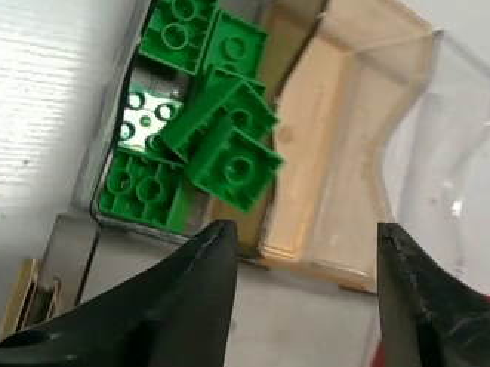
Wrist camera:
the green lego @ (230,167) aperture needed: 3.5 centimeters
